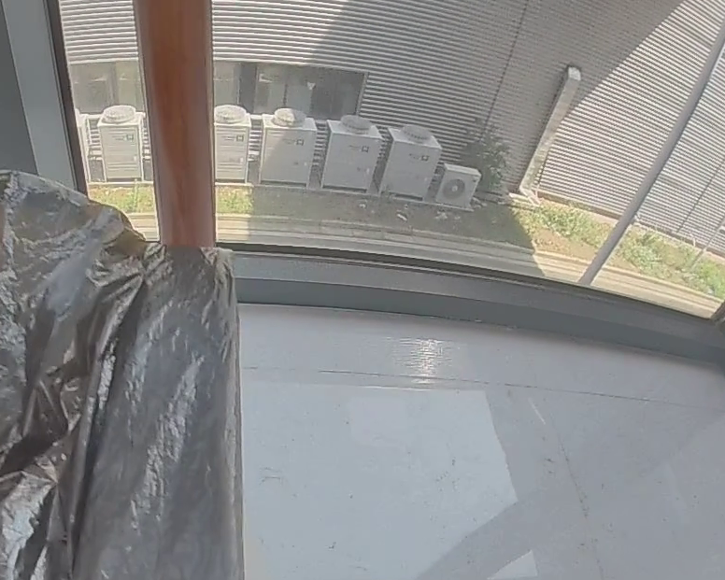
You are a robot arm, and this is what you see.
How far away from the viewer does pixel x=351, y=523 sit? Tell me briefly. That's 22.5 inches.
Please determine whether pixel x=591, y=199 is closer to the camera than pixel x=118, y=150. No
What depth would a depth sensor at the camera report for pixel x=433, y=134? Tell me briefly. The camera is 31.2 inches from pixel x=433, y=134.
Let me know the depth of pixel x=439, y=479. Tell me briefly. About 26.1 inches.
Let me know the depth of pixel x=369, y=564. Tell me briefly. The camera is 21.1 inches from pixel x=369, y=564.
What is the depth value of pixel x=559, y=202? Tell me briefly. The camera is 35.7 inches from pixel x=559, y=202.
